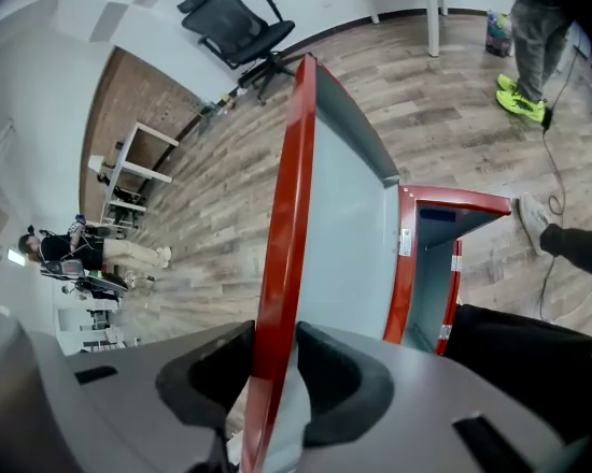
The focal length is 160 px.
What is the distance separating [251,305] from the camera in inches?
35.66

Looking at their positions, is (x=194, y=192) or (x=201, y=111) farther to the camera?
(x=201, y=111)

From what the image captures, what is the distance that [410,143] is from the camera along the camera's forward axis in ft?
2.205

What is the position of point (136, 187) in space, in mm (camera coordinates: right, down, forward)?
(-3347, -1110, 2454)

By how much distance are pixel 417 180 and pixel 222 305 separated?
4.409 feet

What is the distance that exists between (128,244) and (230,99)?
1.888 m

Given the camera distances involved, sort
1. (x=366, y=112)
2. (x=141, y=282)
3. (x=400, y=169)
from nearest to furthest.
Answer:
(x=400, y=169) → (x=366, y=112) → (x=141, y=282)

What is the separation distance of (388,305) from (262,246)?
821 mm

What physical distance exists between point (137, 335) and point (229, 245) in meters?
3.161

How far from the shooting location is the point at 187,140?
1807 mm

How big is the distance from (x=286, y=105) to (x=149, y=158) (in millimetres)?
2576

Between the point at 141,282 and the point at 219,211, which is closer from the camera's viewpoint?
the point at 219,211

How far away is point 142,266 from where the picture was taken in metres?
1.320

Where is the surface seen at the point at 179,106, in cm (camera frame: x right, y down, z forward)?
(-142.0, -168.9, 145.1)

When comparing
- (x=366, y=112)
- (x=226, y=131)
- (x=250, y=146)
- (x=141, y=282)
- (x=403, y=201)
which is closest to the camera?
(x=403, y=201)

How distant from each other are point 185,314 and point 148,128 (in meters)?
2.487

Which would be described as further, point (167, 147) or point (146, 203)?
point (146, 203)

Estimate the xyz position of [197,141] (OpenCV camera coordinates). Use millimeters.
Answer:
(-1176, -1198, 1637)

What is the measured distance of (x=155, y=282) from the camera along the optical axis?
1.598 m

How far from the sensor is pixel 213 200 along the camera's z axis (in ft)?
4.065

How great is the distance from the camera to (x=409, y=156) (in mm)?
669

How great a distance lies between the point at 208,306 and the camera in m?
1.070

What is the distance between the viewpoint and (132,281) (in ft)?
7.049
